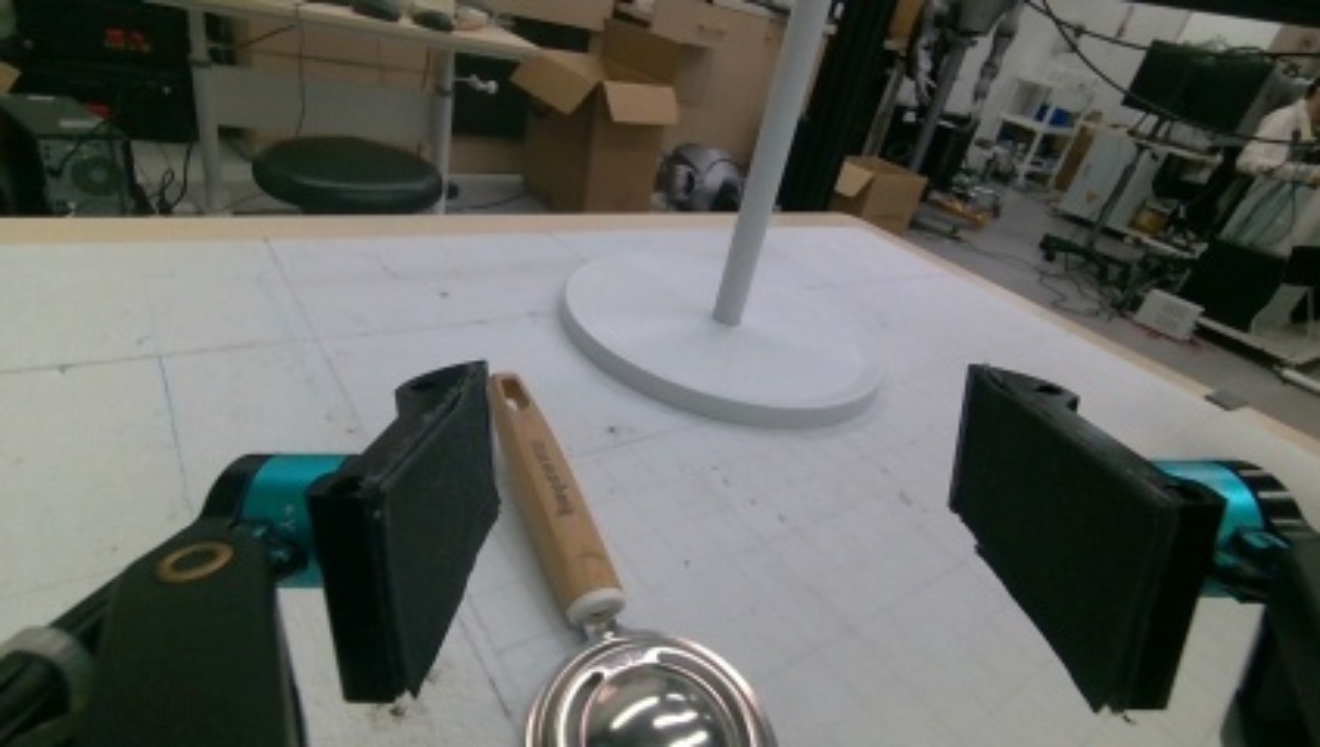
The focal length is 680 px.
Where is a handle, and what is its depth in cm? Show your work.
Location: (565, 536)
Edge pixels: (521, 509), (578, 485)
Size in the image = √((578 − 521)² + (509 − 485)²) = 62 px
True size ≈ 2.4 cm
Depth = focal length × true size / size in the image = 680 × 2.4 / 62 = 26.3 cm
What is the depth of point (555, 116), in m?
2.49
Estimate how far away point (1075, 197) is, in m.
4.13
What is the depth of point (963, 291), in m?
0.65
